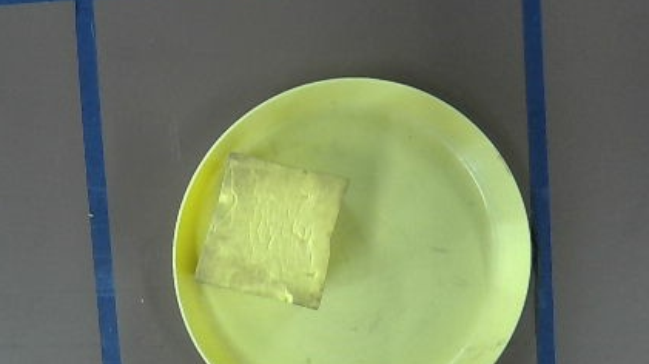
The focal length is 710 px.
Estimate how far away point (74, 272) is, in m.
0.382
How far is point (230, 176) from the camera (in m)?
0.348
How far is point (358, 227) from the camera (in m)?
0.380
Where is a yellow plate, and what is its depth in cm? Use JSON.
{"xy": [413, 321], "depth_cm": 38.4}
